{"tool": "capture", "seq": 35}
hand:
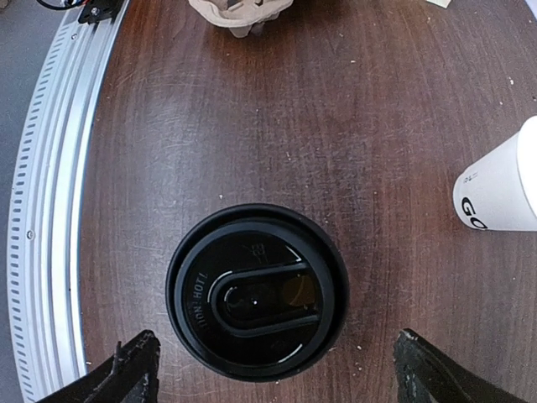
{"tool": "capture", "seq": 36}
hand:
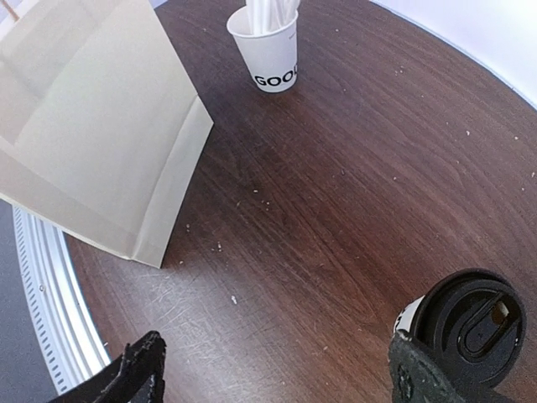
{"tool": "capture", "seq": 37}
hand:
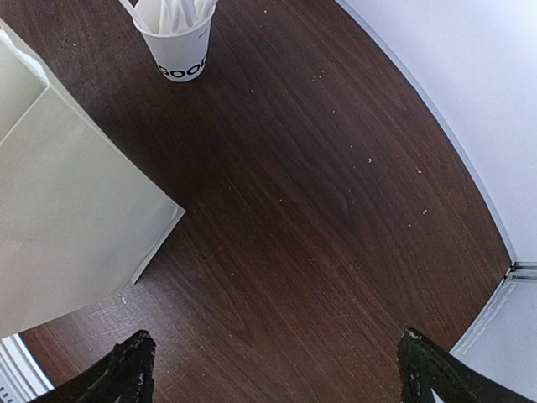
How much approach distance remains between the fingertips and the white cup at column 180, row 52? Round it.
approx. 10 inches

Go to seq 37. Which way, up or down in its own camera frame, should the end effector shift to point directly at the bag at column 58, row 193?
up

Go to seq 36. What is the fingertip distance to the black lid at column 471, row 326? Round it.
approx. 5 inches

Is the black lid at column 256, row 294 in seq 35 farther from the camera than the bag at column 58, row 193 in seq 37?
yes

